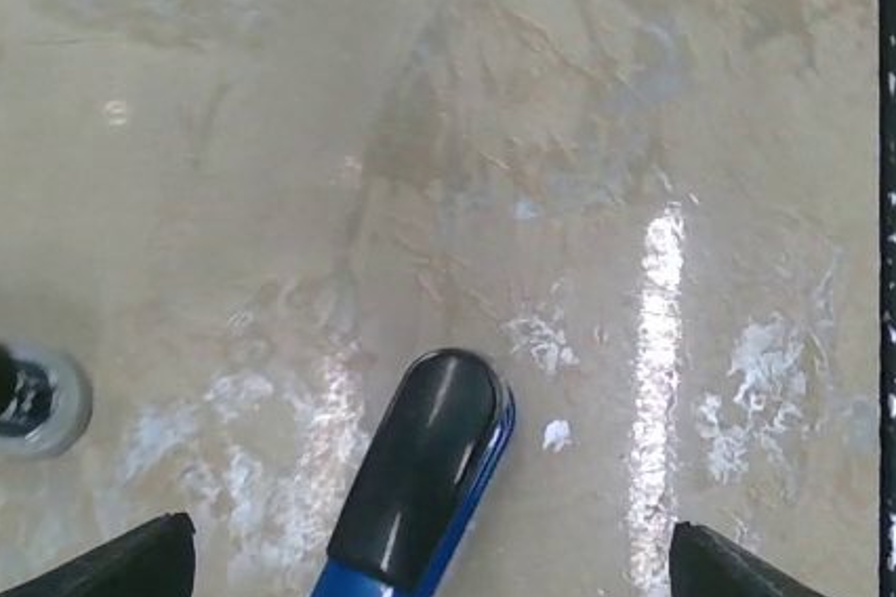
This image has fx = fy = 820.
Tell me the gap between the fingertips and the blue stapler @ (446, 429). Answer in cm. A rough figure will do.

about 6 cm

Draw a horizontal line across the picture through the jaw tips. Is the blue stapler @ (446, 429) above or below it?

above

